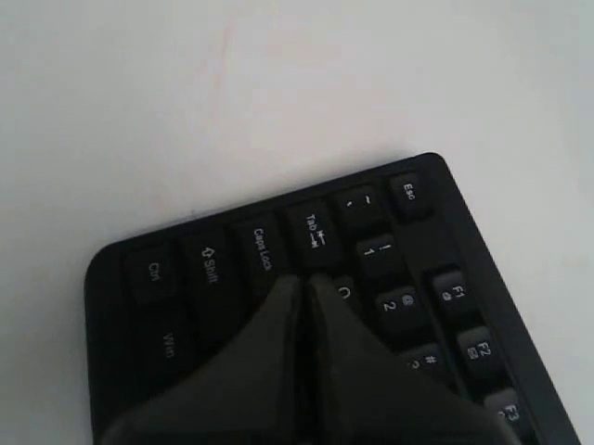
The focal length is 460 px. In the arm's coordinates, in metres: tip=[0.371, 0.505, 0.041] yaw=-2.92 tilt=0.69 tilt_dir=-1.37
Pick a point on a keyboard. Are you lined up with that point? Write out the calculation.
Keyboard: at (391, 231)
Where the gripper would land if it went straight down: (294, 340)
Offset right in the image ≈ 0.033 m
Offset up in the image ≈ 0.037 m
Image right, in the arm's axes = (cos(yaw), sin(yaw)) = (cos(-2.92), sin(-2.92)) = (-0.976, -0.220)
Image up, in the arm's axes = (-sin(yaw), cos(yaw)) = (0.220, -0.976)
Move = offset right × image right + offset up × image up = 0.033 × (-0.976, -0.220) + 0.037 × (0.220, -0.976) = (-0.024, -0.043) m
New position = tip + move = (0.371, 0.505) + (-0.024, -0.043) = (0.347, 0.462) m
Distance to move = √((-0.024)² + (-0.043)²) = 0.049 m
Lined up (within 0.02 m)? 0.049 ≥ 0.02, so no
